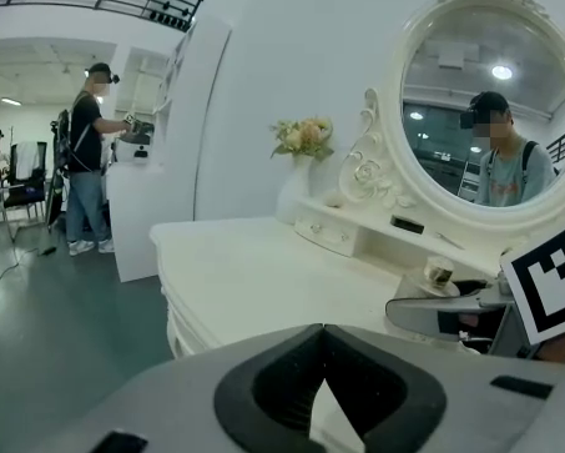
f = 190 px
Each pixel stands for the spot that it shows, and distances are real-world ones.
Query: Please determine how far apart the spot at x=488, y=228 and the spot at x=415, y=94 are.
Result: 14.7 inches
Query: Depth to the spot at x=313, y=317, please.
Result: 7.9 inches
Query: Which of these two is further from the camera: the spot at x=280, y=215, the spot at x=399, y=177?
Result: the spot at x=280, y=215
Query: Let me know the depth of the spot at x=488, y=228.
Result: 9.3 inches
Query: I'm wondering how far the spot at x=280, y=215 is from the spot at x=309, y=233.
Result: 5.9 inches
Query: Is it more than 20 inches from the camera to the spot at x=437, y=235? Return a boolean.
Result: false
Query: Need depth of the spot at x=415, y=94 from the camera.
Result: 13.6 inches
